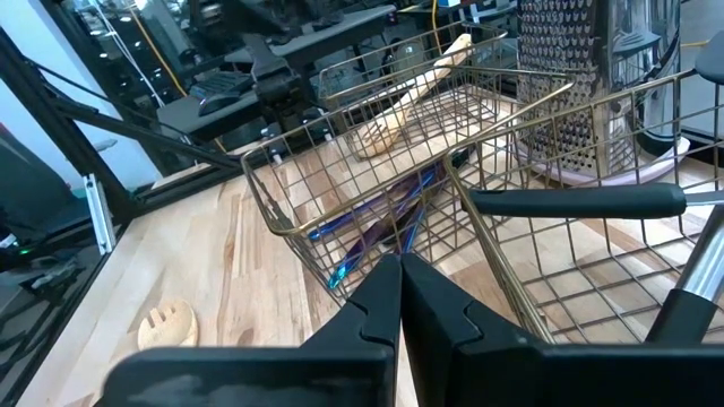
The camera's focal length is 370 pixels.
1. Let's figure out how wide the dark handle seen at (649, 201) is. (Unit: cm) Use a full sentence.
The physical width of the dark handle seen at (649, 201) comes out to 1.7 centimeters.
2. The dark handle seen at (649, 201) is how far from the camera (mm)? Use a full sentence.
Measured from the camera, the dark handle seen at (649, 201) is 194 millimeters away.
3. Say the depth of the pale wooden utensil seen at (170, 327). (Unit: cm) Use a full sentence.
The pale wooden utensil seen at (170, 327) sits 38.6 centimeters from the camera.
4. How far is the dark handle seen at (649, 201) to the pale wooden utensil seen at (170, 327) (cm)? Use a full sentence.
Taking depth into account, the dark handle seen at (649, 201) and the pale wooden utensil seen at (170, 327) are 43.1 centimeters apart.
